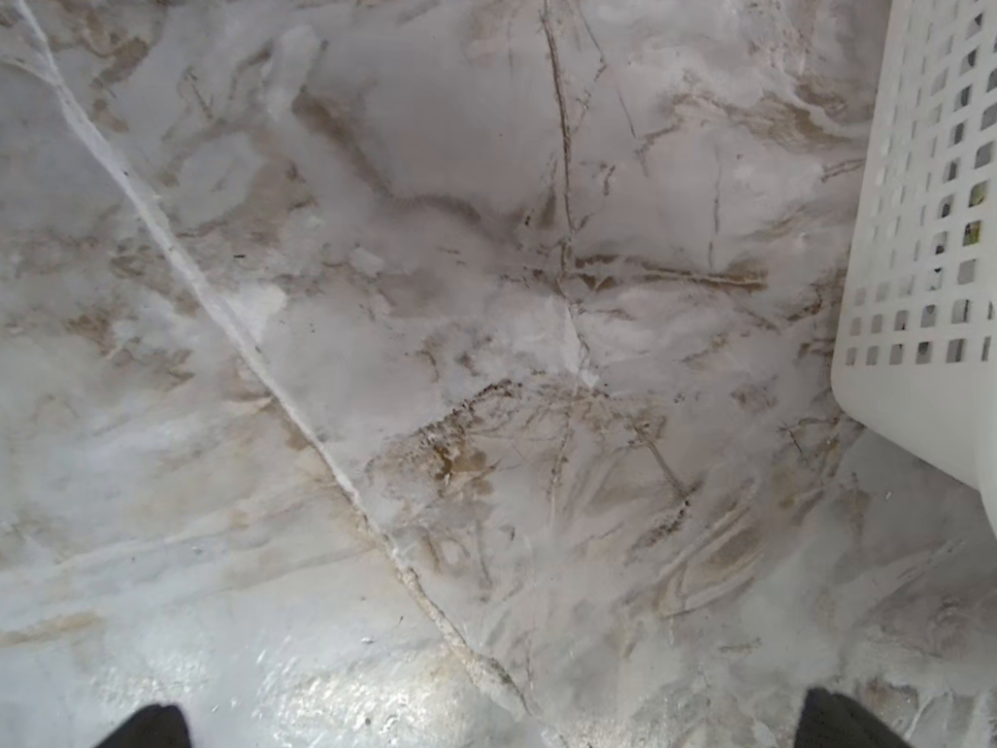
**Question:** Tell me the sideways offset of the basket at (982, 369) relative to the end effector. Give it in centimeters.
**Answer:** About 11.3cm to the right.

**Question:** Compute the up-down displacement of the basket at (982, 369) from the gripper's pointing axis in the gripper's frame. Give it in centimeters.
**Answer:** About 1.7cm up.

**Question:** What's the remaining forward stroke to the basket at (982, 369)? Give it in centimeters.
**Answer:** About 7.3cm along the axis.

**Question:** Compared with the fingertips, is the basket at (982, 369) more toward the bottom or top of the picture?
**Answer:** The basket at (982, 369) is nearer the top of the picture than the fingertips.

